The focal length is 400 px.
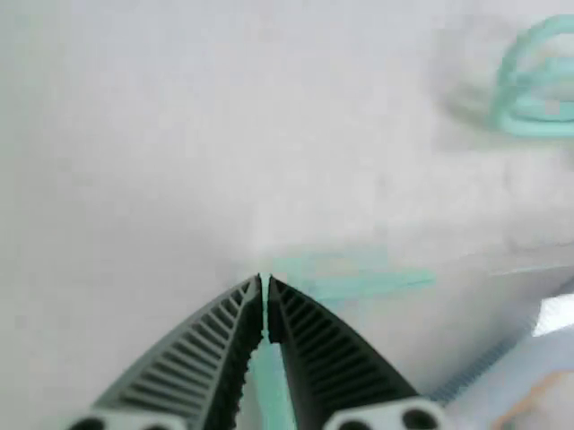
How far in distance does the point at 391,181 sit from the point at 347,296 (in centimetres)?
4.8

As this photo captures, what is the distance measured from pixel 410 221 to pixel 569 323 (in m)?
0.075

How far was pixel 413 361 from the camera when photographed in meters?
0.162

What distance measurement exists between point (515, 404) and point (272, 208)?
0.124 metres

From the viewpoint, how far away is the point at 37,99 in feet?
0.511

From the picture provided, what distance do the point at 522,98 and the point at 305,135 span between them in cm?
8.3

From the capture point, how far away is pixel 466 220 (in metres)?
0.157

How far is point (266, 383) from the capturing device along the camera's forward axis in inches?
5.97

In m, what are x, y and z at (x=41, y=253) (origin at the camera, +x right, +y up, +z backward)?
(-0.097, -0.015, -0.161)

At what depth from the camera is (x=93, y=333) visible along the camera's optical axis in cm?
16.3

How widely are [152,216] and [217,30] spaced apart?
75 mm

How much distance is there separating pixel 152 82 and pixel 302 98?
0.188 ft

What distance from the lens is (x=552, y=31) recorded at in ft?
0.496

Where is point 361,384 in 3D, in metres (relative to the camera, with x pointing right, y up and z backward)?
(0.016, -0.037, -0.089)

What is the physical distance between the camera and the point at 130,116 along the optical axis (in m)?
0.156

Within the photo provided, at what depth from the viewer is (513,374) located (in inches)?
6.32

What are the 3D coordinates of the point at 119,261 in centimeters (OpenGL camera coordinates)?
(-6.6, -1.8, -16.1)

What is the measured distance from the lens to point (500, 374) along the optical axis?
16.1cm
